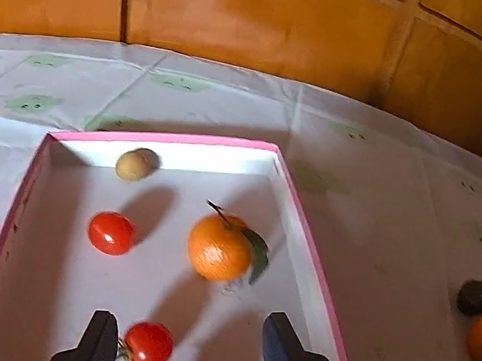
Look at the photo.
Input: Were the wrist camera rolled upside down about its lens axis, would the leaf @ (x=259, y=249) show up to the left or right of the small tan fruit @ (x=136, y=165)?
Options: right | left
Output: left
Input: A lid slides in horizontally and hides the small tan fruit @ (x=136, y=165) only after hiding the leaf. From which side of the image does it enter: right or left?
Options: left | right
Output: right
Input: After spinning the image half a turn, is the red tomato @ (x=109, y=230) on the right-hand side?
Options: no | yes
Output: yes
Input: From the middle of the image, which direction, right or left, should a sideways sweep go so that it reaches the border having never met the red tomato @ (x=109, y=230)?
Options: left | right
Output: right
